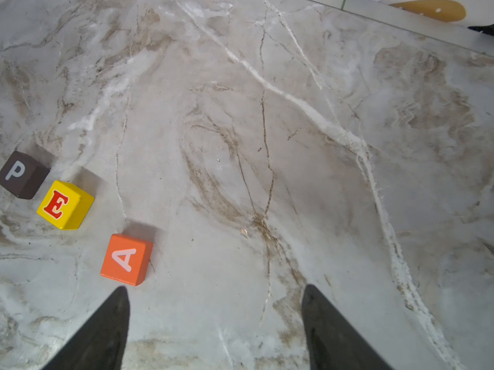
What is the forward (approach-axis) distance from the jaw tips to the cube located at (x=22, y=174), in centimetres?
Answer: 11.7
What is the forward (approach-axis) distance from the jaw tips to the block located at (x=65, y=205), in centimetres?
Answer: 9.4
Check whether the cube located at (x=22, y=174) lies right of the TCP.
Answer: No
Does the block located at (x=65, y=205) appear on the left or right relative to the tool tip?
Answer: left
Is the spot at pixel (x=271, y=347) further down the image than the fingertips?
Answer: Yes
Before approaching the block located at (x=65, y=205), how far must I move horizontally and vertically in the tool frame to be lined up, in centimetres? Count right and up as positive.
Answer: (-12.1, -2.9)
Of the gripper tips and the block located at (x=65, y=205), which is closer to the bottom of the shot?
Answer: The gripper tips
